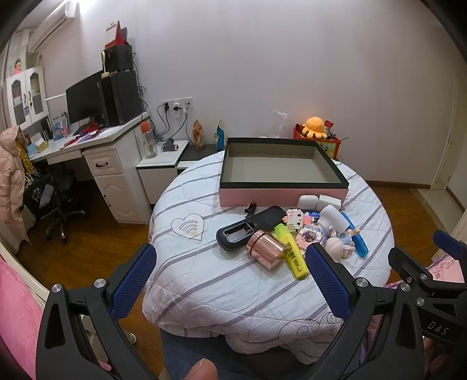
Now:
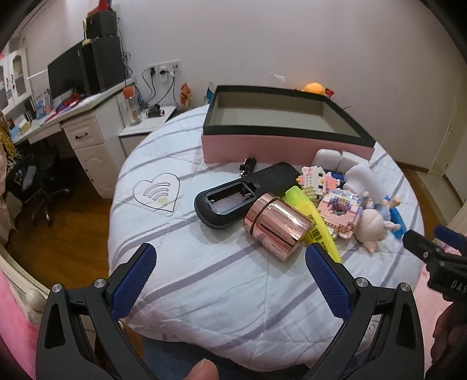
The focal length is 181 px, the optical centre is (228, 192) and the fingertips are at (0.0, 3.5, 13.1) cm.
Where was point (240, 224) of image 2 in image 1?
[244, 248]
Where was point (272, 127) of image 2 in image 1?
[267, 182]
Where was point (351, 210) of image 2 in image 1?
[317, 239]
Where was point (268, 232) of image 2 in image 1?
[260, 253]
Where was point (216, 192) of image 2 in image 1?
[230, 228]
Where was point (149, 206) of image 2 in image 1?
[184, 236]
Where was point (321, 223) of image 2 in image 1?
[296, 248]
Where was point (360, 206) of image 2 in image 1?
[323, 236]
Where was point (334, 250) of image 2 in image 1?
[303, 264]
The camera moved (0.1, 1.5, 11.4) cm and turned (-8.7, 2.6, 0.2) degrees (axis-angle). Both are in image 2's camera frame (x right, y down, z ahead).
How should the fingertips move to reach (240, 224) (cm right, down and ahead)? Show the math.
Same point in image 1: (244, 248)
Lens distortion: small
Corrected for the turn = (244, 248) rotated by (8.7, -2.6, -0.2) degrees = (235, 219)
Shift in x = 235 - 240 = -5 px, too small to triangulate
Estimated depth: about 18.4 cm
Right of the camera = (x - centre x) * depth / focal length = (240 - 228) * 18.4 / 181 = 1.2 cm
Down from the camera = (y - centre y) * depth / focal length = (224 - 192) * 18.4 / 181 = 3.3 cm
Offset = (right, down, depth) - fingertips = (1.2, 3.3, 18.4) - (0.0, 3.5, 13.1) = (1.2, -0.2, 5.3) cm
Between the fingers? no
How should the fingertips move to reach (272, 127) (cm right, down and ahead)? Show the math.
Same point in image 1: (267, 182)
Lens distortion: too large to triangulate
Estimated depth: about 21.9 cm
Right of the camera: about 5.6 cm
Down from the camera: about -8.4 cm
Offset = (right, down, depth) - fingertips = (5.6, -8.4, 21.9) - (0.0, 3.5, 13.1) = (5.6, -11.9, 8.8) cm
Between the fingers? no
